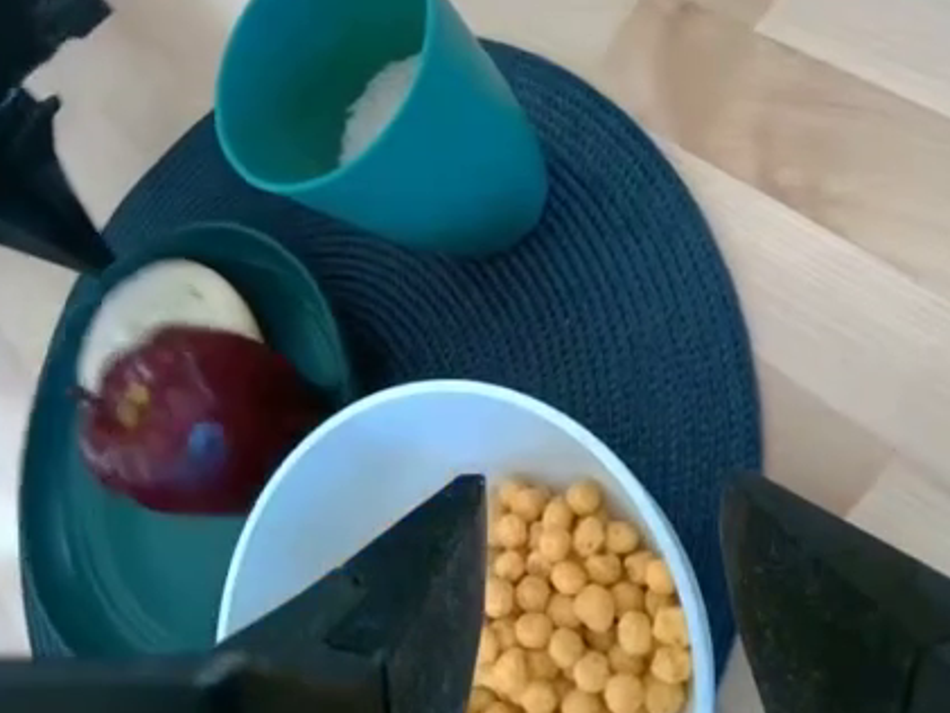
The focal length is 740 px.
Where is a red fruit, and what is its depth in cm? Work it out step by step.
Pixel: (201, 409)
Endpoints: (129, 496), (255, 343)
Size in pixels = √((255 − 129)² + (496 − 343)²) = 198 px
True size ≈ 6.8 cm
Distance = focal length × true size ÷ size in pixels = 740 × 6.8 ÷ 198 = 25.4 cm
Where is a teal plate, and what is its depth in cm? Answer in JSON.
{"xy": [125, 565], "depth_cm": 35.2}
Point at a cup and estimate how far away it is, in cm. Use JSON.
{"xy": [441, 186], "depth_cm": 22.0}
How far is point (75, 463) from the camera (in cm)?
38.3
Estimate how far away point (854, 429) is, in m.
0.225
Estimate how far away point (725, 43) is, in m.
0.265
